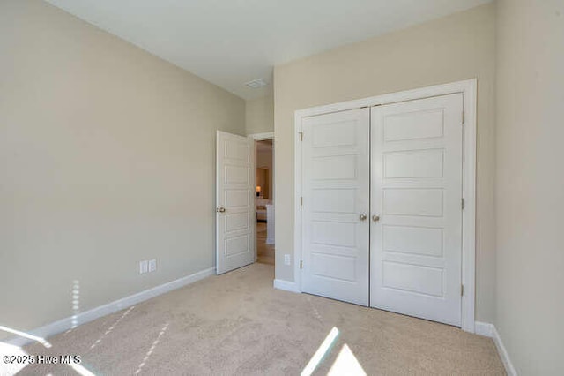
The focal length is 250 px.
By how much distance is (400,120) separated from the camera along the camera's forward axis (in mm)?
2496

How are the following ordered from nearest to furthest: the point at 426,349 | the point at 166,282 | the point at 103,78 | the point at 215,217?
the point at 426,349
the point at 103,78
the point at 166,282
the point at 215,217

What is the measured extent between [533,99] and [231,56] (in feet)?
9.16

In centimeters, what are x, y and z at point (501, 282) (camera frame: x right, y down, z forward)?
(171, 73, 195)

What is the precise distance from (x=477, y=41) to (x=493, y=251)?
1.81 metres

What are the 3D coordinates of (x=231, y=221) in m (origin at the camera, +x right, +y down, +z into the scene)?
(-0.79, 0.52, 3.93)

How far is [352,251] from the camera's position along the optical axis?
2.74m

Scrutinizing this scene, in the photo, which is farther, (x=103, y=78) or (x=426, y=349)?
(x=103, y=78)

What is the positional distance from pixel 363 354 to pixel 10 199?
2.92 meters

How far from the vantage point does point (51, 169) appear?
2.14 m

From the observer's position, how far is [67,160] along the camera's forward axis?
224 cm

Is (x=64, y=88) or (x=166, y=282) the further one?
(x=166, y=282)

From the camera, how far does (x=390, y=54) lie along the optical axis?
2555 millimetres

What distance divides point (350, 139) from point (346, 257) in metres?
1.29

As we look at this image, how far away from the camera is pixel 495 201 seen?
2.09 m

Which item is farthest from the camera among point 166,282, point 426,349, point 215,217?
point 215,217

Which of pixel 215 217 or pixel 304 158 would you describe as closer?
pixel 304 158

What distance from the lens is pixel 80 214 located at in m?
2.33

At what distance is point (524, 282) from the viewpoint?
1473 mm

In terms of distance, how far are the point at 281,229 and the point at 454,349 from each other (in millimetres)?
1966

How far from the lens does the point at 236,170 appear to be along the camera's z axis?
403cm

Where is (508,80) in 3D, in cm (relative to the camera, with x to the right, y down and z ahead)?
(165, -78, 182)

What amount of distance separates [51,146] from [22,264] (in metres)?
0.98
